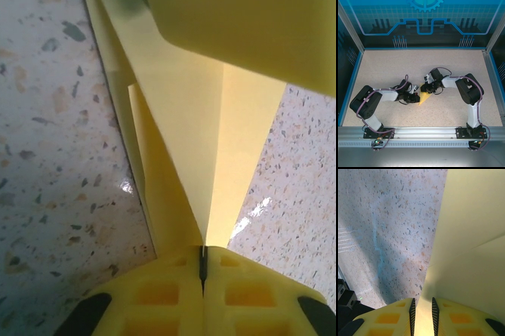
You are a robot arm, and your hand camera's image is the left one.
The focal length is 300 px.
**Q: Based on the wrist camera image, which vertical direction must the end effector shift to point directly at the paper plane at pixel (211, 162)?**
up

**how far in front of the tool tip is the paper plane at pixel (211, 162), along the approach**
1.3 cm

**How far laterally do the gripper fingers have to travel to be aligned with the paper plane at pixel (211, 162)?**
right 0.2 cm

